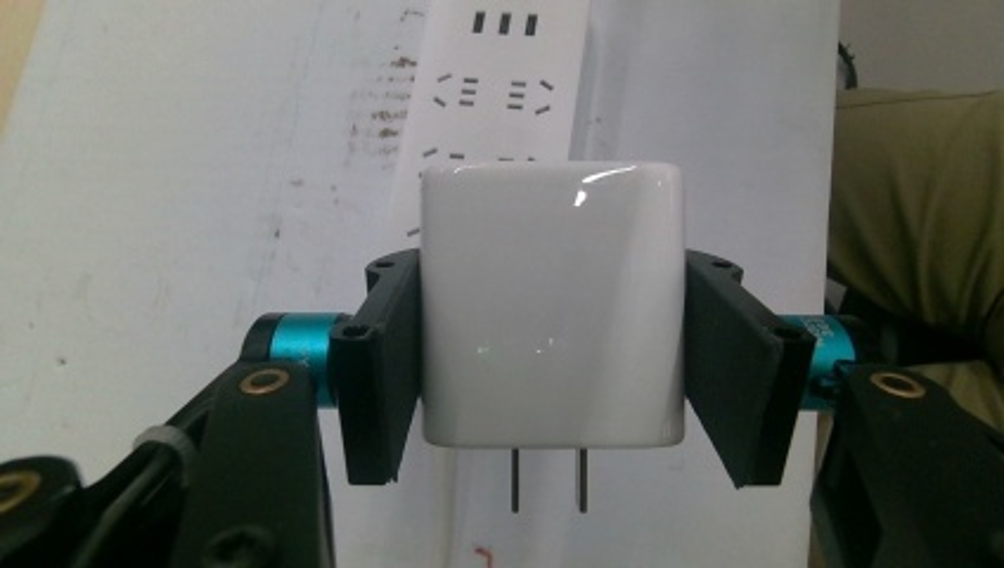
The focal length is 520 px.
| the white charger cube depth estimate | 3.6 in. |
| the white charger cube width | 1.9 in. |
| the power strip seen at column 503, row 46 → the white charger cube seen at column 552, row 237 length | 8.2 in. |
